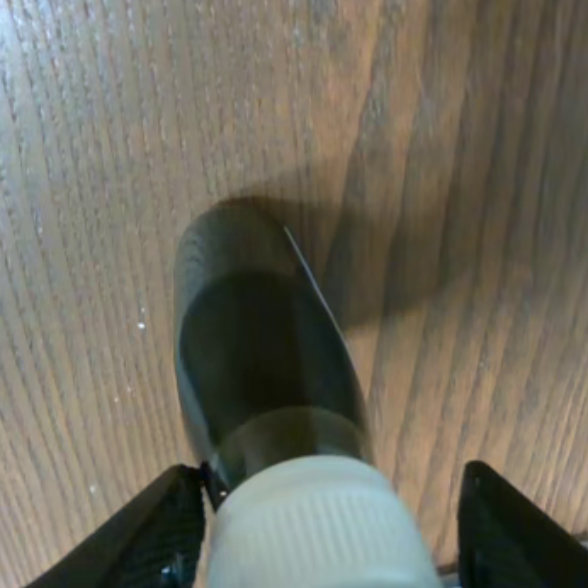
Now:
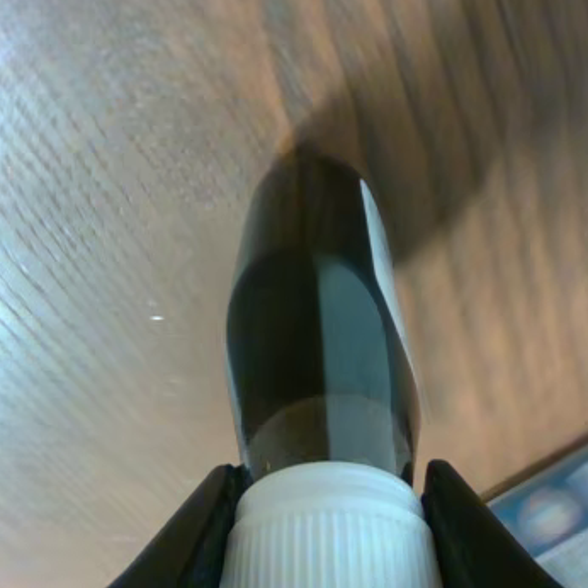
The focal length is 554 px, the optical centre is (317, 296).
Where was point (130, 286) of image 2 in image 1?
[126, 287]
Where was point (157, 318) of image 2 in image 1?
[136, 327]
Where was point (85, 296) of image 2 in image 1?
[78, 281]
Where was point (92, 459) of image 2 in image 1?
[1, 440]
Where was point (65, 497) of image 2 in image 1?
out of view
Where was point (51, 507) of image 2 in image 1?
out of view
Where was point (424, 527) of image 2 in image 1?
on the gripper
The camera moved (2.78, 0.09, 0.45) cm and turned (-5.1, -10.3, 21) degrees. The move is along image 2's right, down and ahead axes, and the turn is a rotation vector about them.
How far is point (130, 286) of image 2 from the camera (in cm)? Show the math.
Same point in image 1: (126, 287)
Lens distortion: small
Corrected for the turn = (126, 287) rotated by (5.1, 10.3, -21) degrees = (230, 289)
Parallax in x = 230 − 130 = 100 px
Pixels from centre = 230 − 317 = -87 px
Depth = (focal length × move right − pixels from centre × move ahead) ÷ parallax = (554 × 2.78 − (-87) × 0.45) ÷ 100 = (1540.12 − (-39.15)) ÷ 100 = 1579.27 ÷ 100 = 15.8 cm
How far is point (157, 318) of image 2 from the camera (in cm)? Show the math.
Same point in image 1: (136, 327)
Lens distortion: small
Corrected for the turn = (136, 327) rotated by (5.1, 10.3, -21) degrees = (253, 321)
Parallax in x = 253 − 157 = 96 px
Pixels from centre = 253 − 317 = -64 px
Depth = (focal length × move right − pixels from centre × move ahead) ÷ parallax = (554 × 2.78 − (-64) × 0.45) ÷ 96 = (1540.12 − (-28.8)) ÷ 96 = 1568.92 ÷ 96 = 16.3 cm
